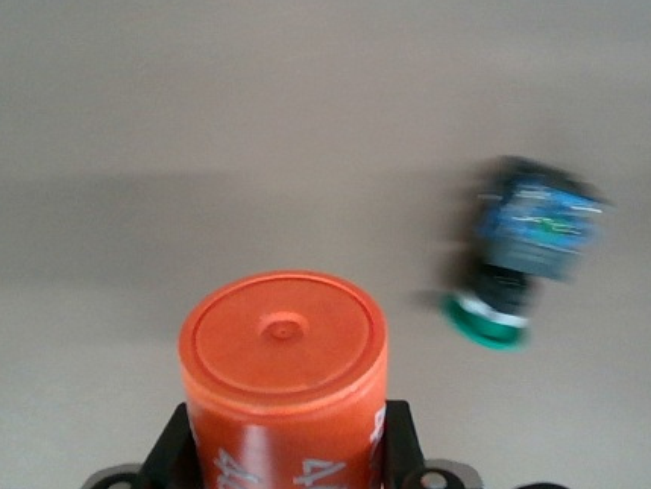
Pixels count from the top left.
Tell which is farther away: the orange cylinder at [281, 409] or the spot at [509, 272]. Farther: the spot at [509, 272]
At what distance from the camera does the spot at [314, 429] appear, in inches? Looks like 4.5 in.
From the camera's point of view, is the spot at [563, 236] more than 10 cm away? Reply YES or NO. YES
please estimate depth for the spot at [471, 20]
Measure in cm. The spot at [471, 20] sits about 21.1 cm away.
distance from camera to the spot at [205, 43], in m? 0.210 m.
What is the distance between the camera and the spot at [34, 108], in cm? Depth: 21.9 cm.
